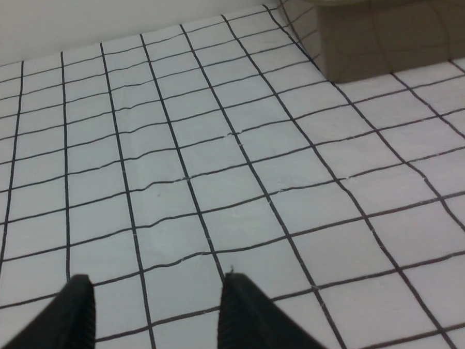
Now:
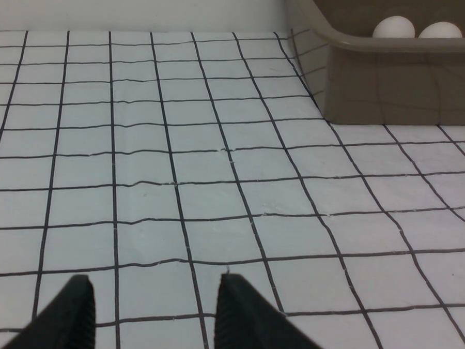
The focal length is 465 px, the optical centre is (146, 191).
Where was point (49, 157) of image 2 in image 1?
[62, 177]
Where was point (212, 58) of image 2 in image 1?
[204, 45]
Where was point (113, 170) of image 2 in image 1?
[125, 177]
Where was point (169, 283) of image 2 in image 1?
[195, 278]
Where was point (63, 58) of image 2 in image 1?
[61, 79]
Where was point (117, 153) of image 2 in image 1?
[125, 160]
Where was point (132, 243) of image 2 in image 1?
[153, 245]
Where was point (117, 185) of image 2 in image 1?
[130, 191]
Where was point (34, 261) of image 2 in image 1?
[62, 281]
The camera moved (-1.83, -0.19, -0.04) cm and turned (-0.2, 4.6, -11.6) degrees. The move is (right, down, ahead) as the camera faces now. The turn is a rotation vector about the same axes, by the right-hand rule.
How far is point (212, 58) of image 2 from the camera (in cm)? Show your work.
Match in image 1: (204, 45)
Lens distortion: small
With the camera's turn undone = (204, 45) rotated by (0.2, -4.6, 11.6) degrees = (195, 55)
Shift in x = 195 - 212 = -17 px
Pixels from centre = 195 - 146 = 49 px
Depth = (focal length * move right - pixels from centre * move ahead) / shift = (465 * (-1.83) - 49 * (-0.04)) / (-17) = (-850.95 - (-1.96)) / (-17) = -848.99 / (-17) = 49.9 cm
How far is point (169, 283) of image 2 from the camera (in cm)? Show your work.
Match in image 1: (195, 278)
Lens distortion: small
With the camera's turn undone = (195, 278) rotated by (0.2, -4.6, 11.6) degrees = (140, 280)
Shift in x = 140 - 169 = -29 px
Pixels from centre = 140 - 146 = -6 px
Depth = (focal length * move right - pixels from centre * move ahead) / shift = (465 * (-1.83) - (-6) * (-0.04)) / (-29) = (-850.95 - 0.24) / (-29) = -851.19 / (-29) = 29.4 cm
